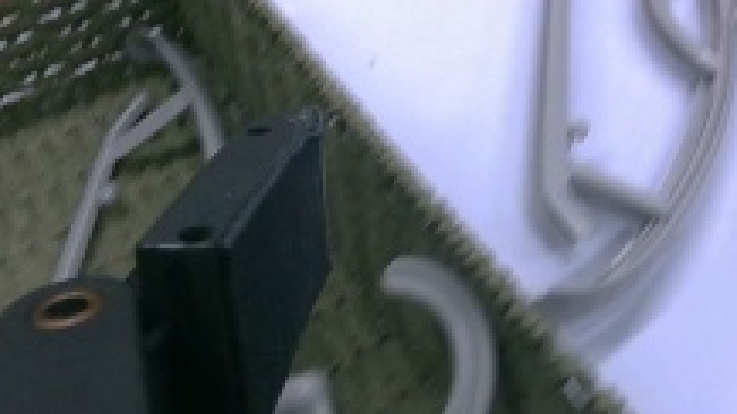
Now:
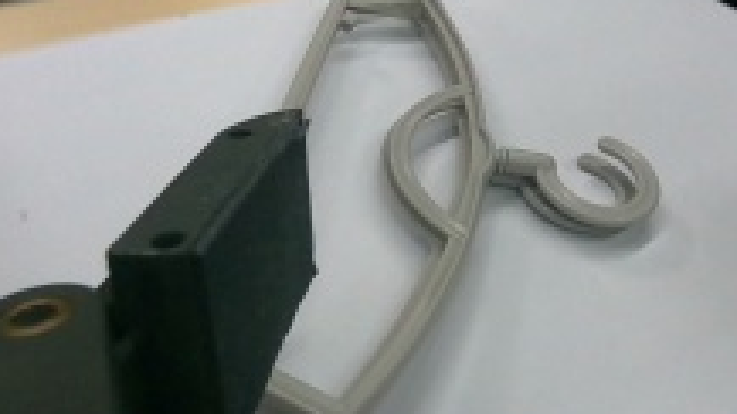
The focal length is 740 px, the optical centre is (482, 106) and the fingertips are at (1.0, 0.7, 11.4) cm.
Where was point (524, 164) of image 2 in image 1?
out of view
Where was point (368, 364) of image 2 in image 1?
[677, 174]
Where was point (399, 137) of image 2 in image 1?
out of view
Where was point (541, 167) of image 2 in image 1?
out of view
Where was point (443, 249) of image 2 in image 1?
[709, 86]
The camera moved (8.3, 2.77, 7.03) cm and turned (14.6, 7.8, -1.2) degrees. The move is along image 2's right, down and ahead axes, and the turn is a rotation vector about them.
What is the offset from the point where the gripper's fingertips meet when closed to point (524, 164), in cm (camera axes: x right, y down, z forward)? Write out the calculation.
Same point in image 1: out of view, so can't triangulate
Depth ≈ 36.7 cm
Right of the camera = (x − centre x) × depth ÷ focal length = (524 − 482) × 36.7 ÷ 740 = 2.1 cm
Down from the camera = (y − centre y) × depth ÷ focal length = (164 − 106) × 36.7 ÷ 740 = 2.9 cm
From the fingertips = (right, down, depth) − fingertips = (2.1, 2.9, 36.7) − (1.0, 0.7, 11.4) = (1.1, 2.2, 25.3) cm
Between the fingers? no
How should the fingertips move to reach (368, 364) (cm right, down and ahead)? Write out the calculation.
Same point in image 1: (677, 174)
Lens distortion: small
Without the rotation = (677, 174) rotated by (-14.6, -7.8, 1.2) degrees = (576, 372)
Disparity in x = 576 − 368 = 208 px
Pixels from centre = 576 − 482 = 94 px
Depth = (focal length × move right − pixels from centre × move ahead) ÷ disparity = (740 × 8.3 − 94 × 7.03) ÷ 208 = (6142 − 660.82) ÷ 208 = 5481.18 ÷ 208 = 26.4 cm
Right of the camera = (x − centre x) × depth ÷ focal length = (368 − 482) × 26.4 ÷ 740 = -4.1 cm
Down from the camera = (y − centre y) × depth ÷ focal length = (364 − 106) × 26.4 ÷ 740 = 9.2 cm
From the fingertips = (right, down, depth) − fingertips = (-4.1, 9.2, 26.4) − (1.0, 0.7, 11.4) = (-5.1, 8.5, 15.0) cm
Between the fingers? no
